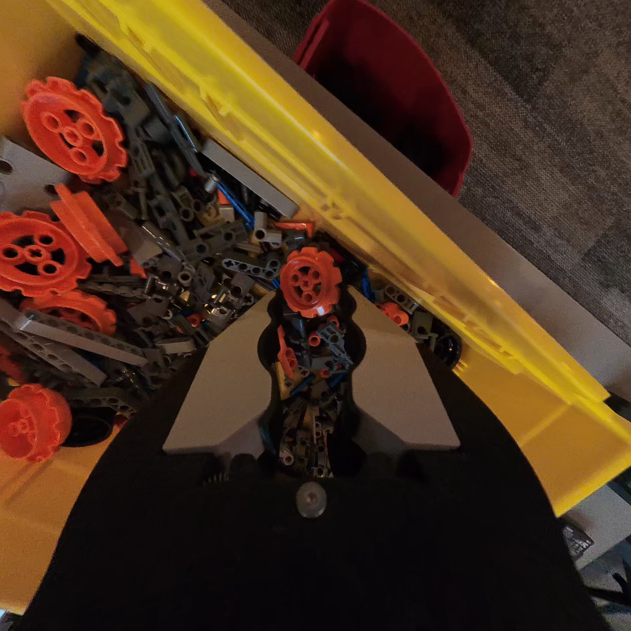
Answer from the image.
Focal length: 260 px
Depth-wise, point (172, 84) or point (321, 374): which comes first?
Point (172, 84)

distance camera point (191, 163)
Around 5.2 inches

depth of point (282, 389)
Around 7.8 inches

